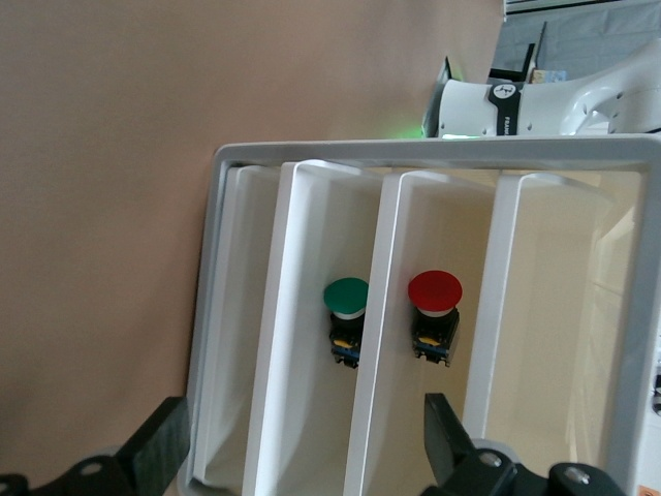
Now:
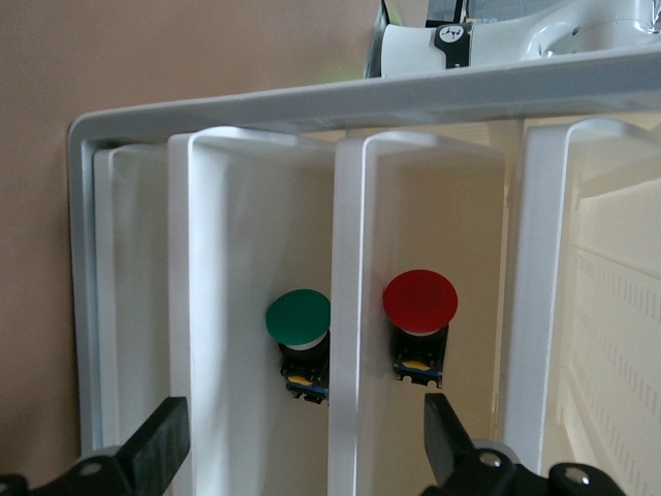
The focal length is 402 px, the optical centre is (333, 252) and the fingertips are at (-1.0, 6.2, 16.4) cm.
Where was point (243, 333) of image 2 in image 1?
[307, 305]
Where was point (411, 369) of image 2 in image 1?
[425, 345]
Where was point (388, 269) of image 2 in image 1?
[415, 267]
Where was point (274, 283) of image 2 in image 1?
[332, 270]
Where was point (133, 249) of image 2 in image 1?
[242, 238]
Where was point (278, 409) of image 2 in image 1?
[324, 366]
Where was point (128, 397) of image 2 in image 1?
[224, 339]
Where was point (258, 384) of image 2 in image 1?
[313, 344]
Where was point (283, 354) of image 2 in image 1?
[332, 324]
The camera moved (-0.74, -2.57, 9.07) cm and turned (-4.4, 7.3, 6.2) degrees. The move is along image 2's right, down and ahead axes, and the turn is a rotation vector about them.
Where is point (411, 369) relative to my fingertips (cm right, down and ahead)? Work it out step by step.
Match in image 1: (425, 345)
Lens distortion: small
Corrected for the turn = (425, 345) rotated by (4.4, -7.3, -6.2) degrees = (379, 304)
Parallax in y = 304 - 369 = -65 px
Pixels from centre = 304 - 252 = 52 px
Depth = (focal length * move down - pixels from centre * move ahead) / parallax = (402 * (-2.57) - 52 * 9.07) / (-65) = (-1033.14 - 471.64) / (-65) = -1504.78 / (-65) = 23.2 cm
Right of the camera = (x - centre x) * depth / focal length = (411 - 333) * 23.2 / 402 = 4.5 cm
Down from the camera = (y - centre y) * depth / focal length = (369 - 252) * 23.2 / 402 = 6.8 cm
Offset = (right, down, depth) - fingertips = (4.5, 6.8, 23.2) - (-1.0, 6.2, 16.4) = (5.5, 0.6, 6.8) cm
If I closed now, would that point be between the fingertips? no
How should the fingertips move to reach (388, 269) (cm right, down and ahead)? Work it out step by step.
Match in image 1: (415, 267)
Lens distortion: small
Corrected for the turn = (415, 267) rotated by (4.4, -7.3, -6.2) degrees = (362, 230)
Parallax in y = 230 - 269 = -39 px
Pixels from centre = 230 - 252 = -22 px
Depth = (focal length * move down - pixels from centre * move ahead) / parallax = (402 * (-2.57) - (-22) * 9.07) / (-39) = (-1033.14 - (-199.54)) / (-39) = -833.6 / (-39) = 21.4 cm
Right of the camera = (x - centre x) * depth / focal length = (388 - 333) * 21.4 / 402 = 2.9 cm
Down from the camera = (y - centre y) * depth / focal length = (269 - 252) * 21.4 / 402 = 0.9 cm
Offset = (right, down, depth) - fingertips = (2.9, 0.9, 21.4) - (-1.0, 6.2, 16.4) = (3.9, -5.3, 5.0) cm
If I closed now, would that point be between the fingertips? no
